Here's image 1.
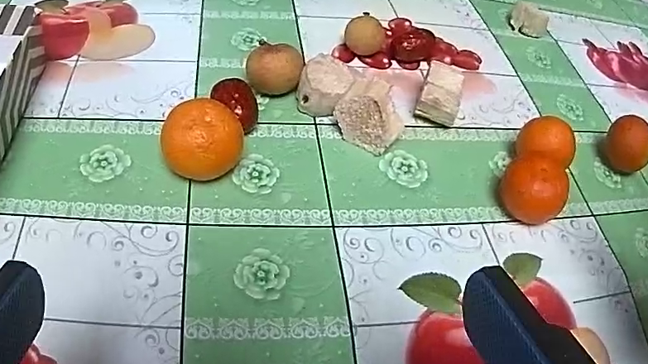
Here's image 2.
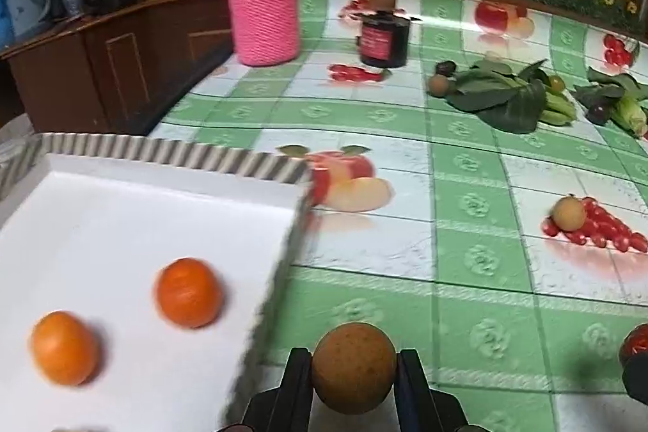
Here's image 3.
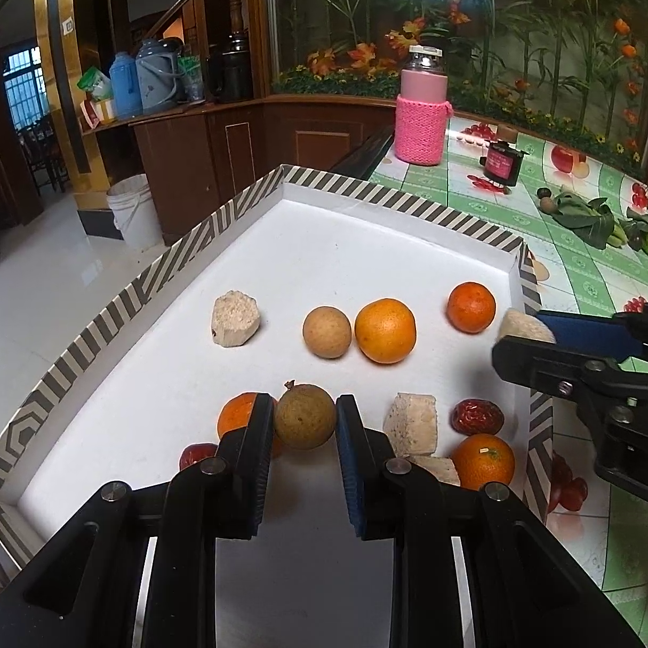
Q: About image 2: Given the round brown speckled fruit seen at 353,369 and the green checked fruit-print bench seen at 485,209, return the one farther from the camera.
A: green checked fruit-print bench
